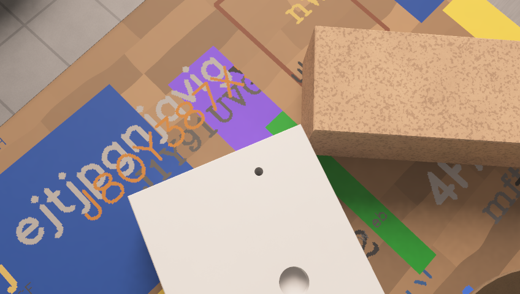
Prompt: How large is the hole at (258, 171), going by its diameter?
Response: 0.5 cm

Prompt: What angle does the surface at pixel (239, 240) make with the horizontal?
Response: 0 degrees

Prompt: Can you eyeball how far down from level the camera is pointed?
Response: 74 degrees

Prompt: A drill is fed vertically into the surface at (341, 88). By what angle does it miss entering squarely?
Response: 0 degrees

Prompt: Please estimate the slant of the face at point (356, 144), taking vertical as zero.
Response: 0 degrees

